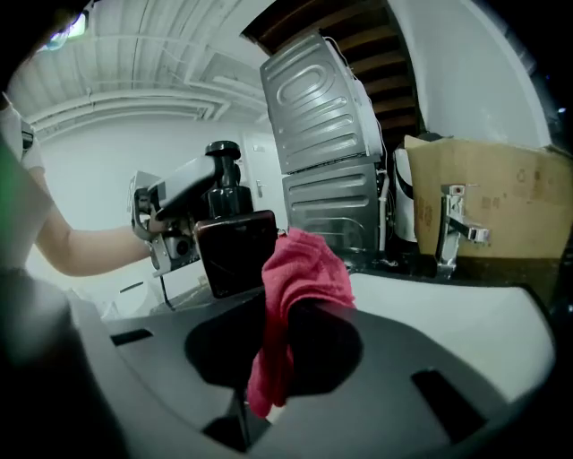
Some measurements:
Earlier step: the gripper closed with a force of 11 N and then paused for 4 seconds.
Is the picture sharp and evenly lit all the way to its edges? No, the edges are dark and blurred, while the room in the middle is brightly lit.
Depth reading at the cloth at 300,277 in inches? 3.6 inches.
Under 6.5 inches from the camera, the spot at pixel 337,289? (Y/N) Y.
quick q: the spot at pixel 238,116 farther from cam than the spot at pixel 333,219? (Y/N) Y.
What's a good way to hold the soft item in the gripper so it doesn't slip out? Pinch a thick, bunched-up fold firmly.
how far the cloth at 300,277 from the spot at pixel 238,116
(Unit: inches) 111.9 inches.
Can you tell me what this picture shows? A wide-angle view from a gripper holding a pinkish-red cloth, with a person's arm and a handheld device on the left, stacked metal appliance-like panels behind, and a cardboard box on the right.
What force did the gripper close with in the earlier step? The gripper closed with a force of 11 N.
